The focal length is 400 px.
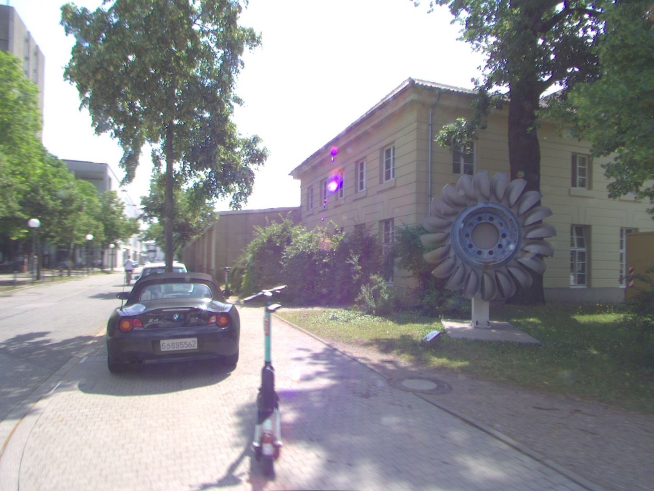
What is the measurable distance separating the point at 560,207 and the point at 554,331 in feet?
37.3

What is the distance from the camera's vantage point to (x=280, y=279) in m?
14.5

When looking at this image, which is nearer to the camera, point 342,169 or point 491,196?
point 491,196

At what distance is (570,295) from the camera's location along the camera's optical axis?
18232mm

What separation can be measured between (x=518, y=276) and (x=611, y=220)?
15339mm

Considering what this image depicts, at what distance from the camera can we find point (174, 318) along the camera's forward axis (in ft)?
16.5

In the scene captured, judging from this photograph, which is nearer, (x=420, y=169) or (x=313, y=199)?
(x=420, y=169)

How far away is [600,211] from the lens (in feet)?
62.9

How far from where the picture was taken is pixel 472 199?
26.3ft

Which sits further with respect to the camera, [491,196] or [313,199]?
[313,199]

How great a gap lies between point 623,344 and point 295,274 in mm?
9332

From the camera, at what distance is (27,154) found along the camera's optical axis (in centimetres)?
2682

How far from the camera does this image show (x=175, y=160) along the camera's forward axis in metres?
8.84

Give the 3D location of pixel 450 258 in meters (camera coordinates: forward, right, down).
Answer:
(8.21, 2.48, 0.26)

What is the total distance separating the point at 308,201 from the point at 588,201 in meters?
16.1

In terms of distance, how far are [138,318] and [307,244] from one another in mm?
9804

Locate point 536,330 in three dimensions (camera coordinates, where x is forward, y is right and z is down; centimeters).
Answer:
(847, 433, 170)

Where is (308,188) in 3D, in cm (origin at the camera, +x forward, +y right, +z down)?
(2799, -128, -381)

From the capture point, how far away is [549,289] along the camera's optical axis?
17794 mm

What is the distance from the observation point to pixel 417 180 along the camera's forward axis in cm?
1557

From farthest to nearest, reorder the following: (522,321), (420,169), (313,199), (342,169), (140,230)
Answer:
(140,230) > (313,199) > (342,169) > (420,169) > (522,321)

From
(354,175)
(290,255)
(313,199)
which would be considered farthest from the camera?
(313,199)

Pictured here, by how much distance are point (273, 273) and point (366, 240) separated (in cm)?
396
